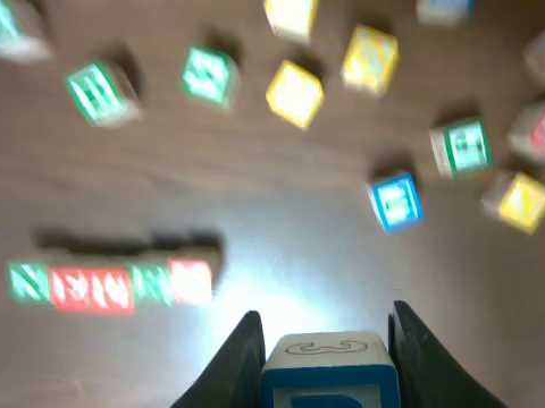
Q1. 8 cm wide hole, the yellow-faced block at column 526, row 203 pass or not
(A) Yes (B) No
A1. (A) Yes

